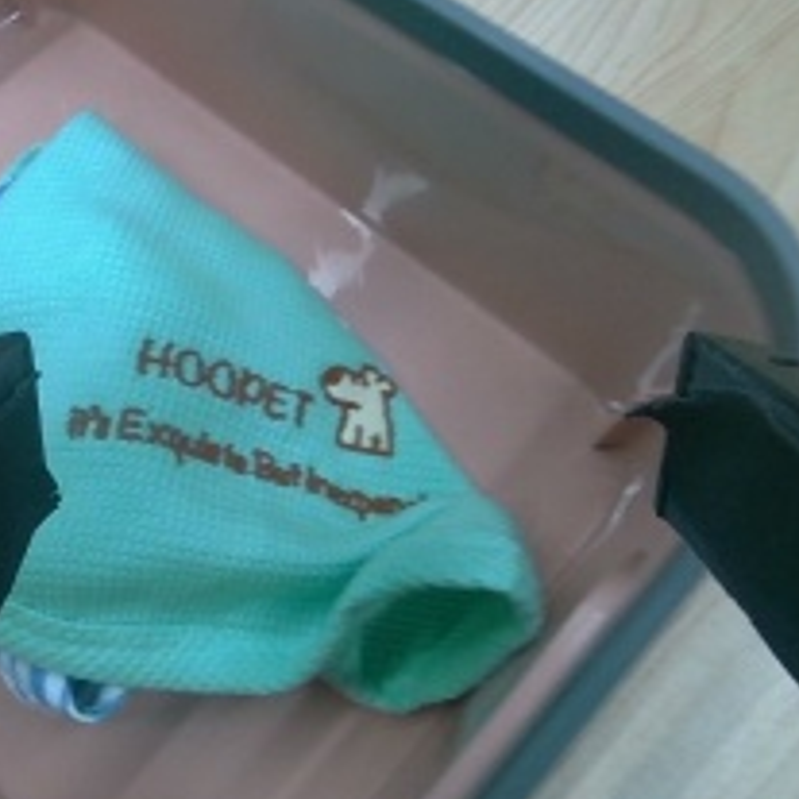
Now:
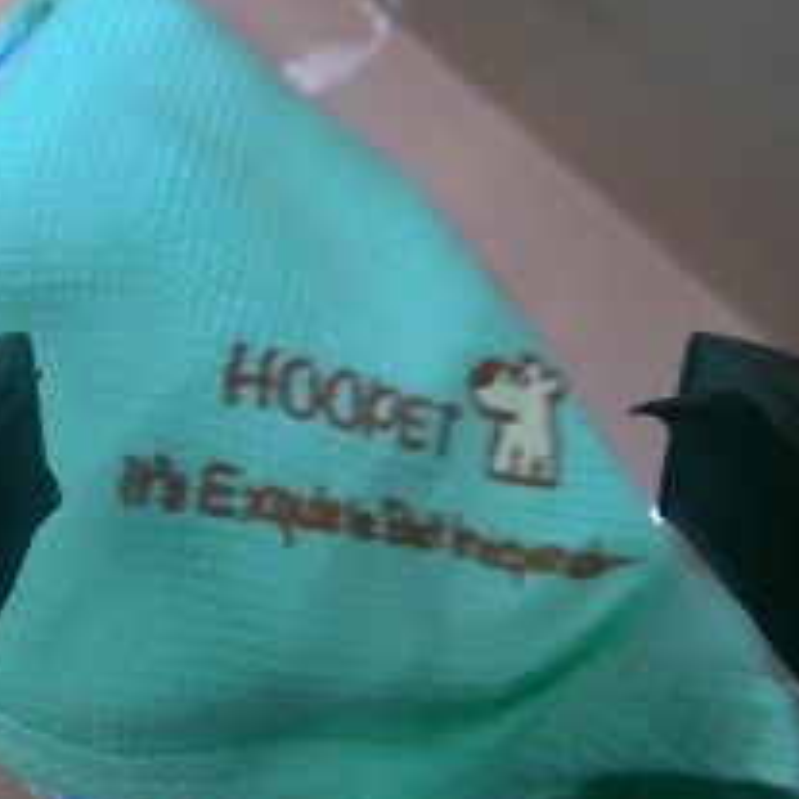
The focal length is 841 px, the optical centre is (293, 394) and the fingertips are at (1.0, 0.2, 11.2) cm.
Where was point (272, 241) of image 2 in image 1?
[172, 280]
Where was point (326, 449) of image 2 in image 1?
[208, 408]
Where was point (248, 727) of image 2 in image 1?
[154, 600]
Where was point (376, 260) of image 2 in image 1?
[251, 299]
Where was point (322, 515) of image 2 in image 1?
[205, 451]
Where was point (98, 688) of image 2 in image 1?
[48, 557]
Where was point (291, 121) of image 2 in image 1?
[195, 214]
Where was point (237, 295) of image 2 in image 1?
[147, 310]
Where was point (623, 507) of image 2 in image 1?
[442, 469]
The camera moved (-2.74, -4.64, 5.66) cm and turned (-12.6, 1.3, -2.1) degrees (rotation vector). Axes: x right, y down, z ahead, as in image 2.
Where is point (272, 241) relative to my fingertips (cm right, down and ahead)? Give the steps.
Same point in image 1: (172, 280)
Lens distortion: small
With the camera's turn undone = (172, 280) rotated by (12.6, -1.3, 2.1) degrees = (153, 77)
Disparity in y = 77 - 241 = -164 px
Pixels from centre = 77 - 394 = -317 px
Depth = (focal length · move down - pixels from centre · move ahead) / disparity = (841 · (-4.64) - (-317) · 5.66) / (-164) = (-3902.24 - (-1794.22)) / (-164) = -2108.02 / (-164) = 12.9 cm
Right of the camera = (x - centre x) · depth / focal length = (272 - 293) · 12.9 / 841 = -0.3 cm
Down from the camera = (y - centre y) · depth / focal length = (241 - 394) · 12.9 / 841 = -2.3 cm
Offset = (right, down, depth) - fingertips = (-0.3, -2.3, 12.9) - (1.0, 0.2, 11.2) = (-1.3, -2.5, 1.7) cm
If I closed now, would that point be between the fingertips? no
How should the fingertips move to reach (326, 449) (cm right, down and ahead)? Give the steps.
Same point in image 1: (208, 408)
Lens distortion: small
With the camera's turn undone = (208, 408) rotated by (12.6, -1.3, 2.1) degrees = (190, 217)
Disparity in y = 217 - 449 = -232 px
Pixels from centre = 217 - 394 = -177 px
Depth = (focal length · move down - pixels from centre · move ahead) / disparity = (841 · (-4.64) - (-177) · 5.66) / (-232) = (-3902.24 - (-1001.82)) / (-232) = -2900.42 / (-232) = 12.5 cm
Right of the camera = (x - centre x) · depth / focal length = (326 - 293) · 12.5 / 841 = 0.5 cm
Down from the camera = (y - centre y) · depth / focal length = (449 - 394) · 12.5 / 841 = 0.8 cm
Offset = (right, down, depth) - fingertips = (0.5, 0.8, 12.5) - (1.0, 0.2, 11.2) = (-0.5, 0.6, 1.3) cm
If I closed now, would that point be between the fingertips? maybe
